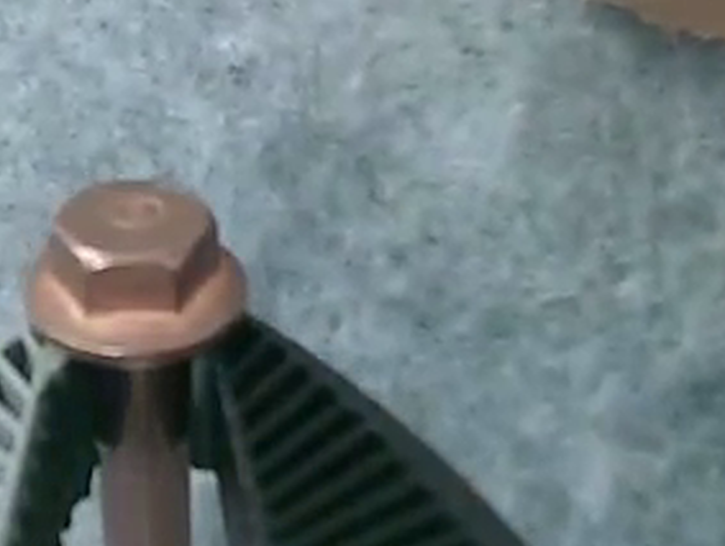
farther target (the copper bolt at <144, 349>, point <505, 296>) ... point <505, 296>
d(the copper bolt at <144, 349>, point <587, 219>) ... 92mm
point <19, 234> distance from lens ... 174mm
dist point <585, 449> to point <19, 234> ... 92mm
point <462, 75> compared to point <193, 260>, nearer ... point <193, 260>
